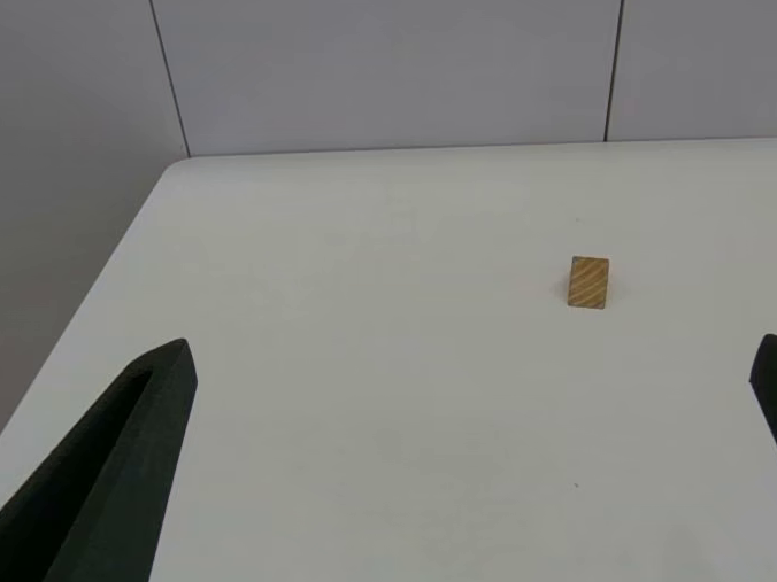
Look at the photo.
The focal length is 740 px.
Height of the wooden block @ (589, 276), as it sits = 2.2 centimetres
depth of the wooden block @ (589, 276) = 49.8 centimetres
